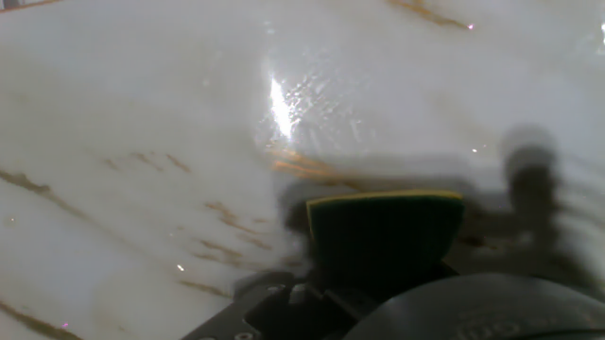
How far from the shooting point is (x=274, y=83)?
20.8 centimetres

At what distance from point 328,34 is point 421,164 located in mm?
78

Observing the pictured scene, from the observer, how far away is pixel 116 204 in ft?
0.69

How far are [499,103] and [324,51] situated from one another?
9.0cm

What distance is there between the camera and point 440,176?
0.21 m

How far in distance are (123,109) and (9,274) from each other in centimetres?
9.8

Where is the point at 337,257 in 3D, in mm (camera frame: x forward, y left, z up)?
(166, -11, -33)

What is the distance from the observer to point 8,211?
208mm

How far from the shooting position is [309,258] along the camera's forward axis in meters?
0.21

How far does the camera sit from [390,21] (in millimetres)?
208

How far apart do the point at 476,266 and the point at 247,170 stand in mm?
124

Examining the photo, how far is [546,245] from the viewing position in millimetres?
214

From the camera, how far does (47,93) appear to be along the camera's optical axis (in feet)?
0.68

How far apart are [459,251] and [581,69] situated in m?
0.11

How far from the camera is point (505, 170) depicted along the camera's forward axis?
8.36 inches

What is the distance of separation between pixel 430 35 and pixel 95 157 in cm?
17.3

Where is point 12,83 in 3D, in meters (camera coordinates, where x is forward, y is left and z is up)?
(0.205, 0.142, 0.042)

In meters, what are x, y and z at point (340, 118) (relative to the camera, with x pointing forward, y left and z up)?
(0.210, -0.016, 0.026)
